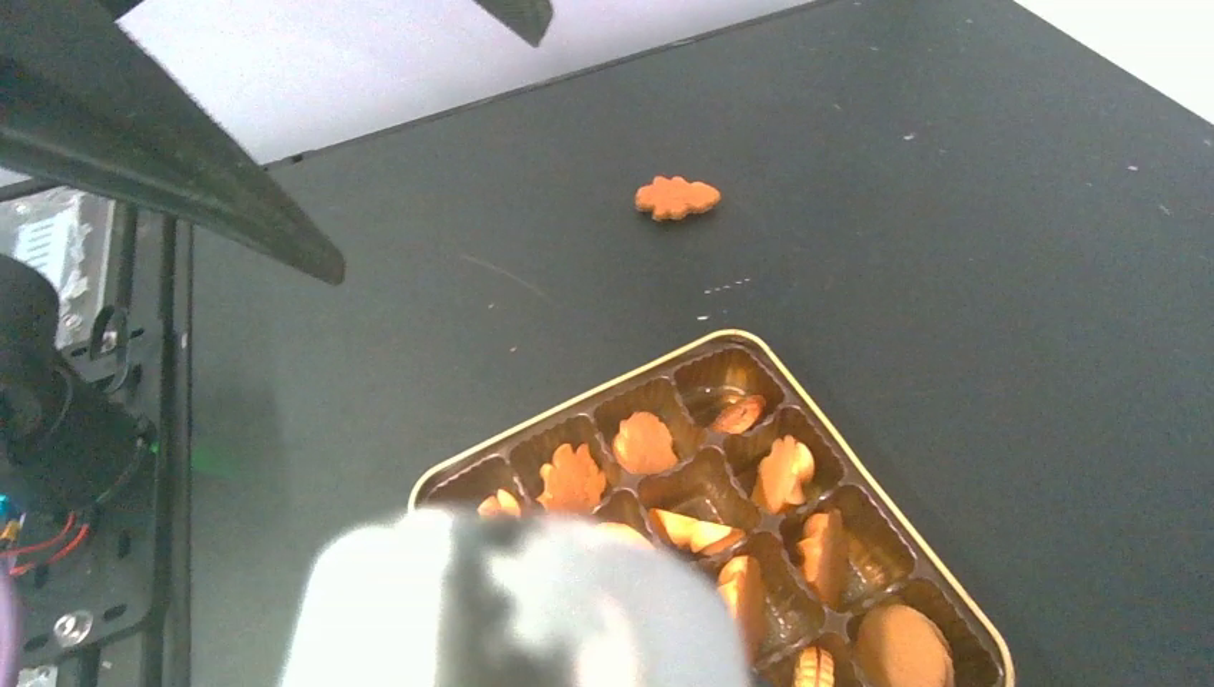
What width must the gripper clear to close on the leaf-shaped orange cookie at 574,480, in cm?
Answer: 3.0 centimetres
